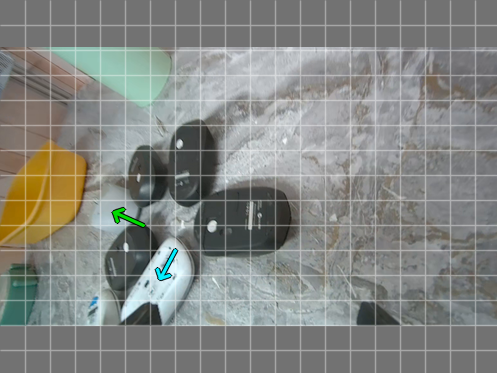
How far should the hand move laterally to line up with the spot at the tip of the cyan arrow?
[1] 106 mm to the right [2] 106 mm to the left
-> [2] 106 mm to the left
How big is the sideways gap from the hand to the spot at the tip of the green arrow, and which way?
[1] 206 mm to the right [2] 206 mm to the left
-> [2] 206 mm to the left
